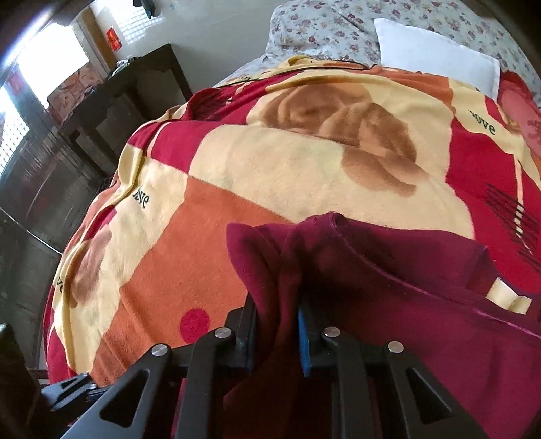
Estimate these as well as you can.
So how far away from us is the maroon garment at pixel (389, 287) in this picture?
10.3 centimetres
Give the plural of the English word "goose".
Geese
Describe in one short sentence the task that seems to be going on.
The gripper seems to be handling a piece of clothing on a bed, perhaps to fold or move it.
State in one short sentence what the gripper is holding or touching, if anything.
The gripper is pinching a bunched-up part of the maroon fabric.
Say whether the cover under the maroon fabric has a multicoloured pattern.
Yes, it does.
